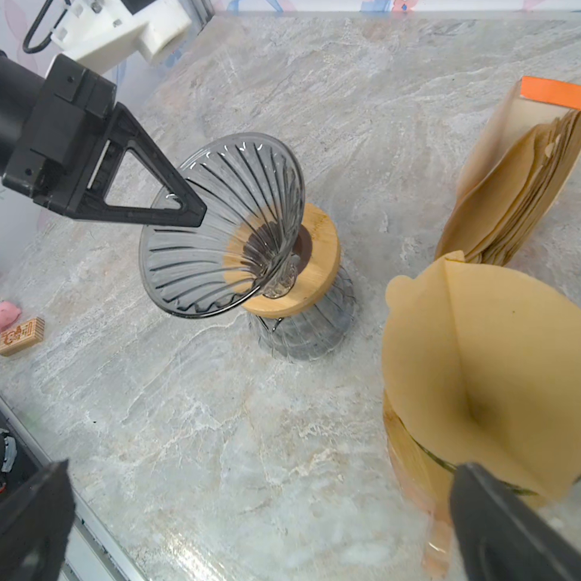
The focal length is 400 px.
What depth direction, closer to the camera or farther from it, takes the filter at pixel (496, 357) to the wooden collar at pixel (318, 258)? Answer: farther
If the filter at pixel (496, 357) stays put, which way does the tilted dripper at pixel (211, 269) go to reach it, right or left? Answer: right
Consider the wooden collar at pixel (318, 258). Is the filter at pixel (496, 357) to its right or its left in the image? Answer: right
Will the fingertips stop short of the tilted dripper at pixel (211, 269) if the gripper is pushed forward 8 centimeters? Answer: yes
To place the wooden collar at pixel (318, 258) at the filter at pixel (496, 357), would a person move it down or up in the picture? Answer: down
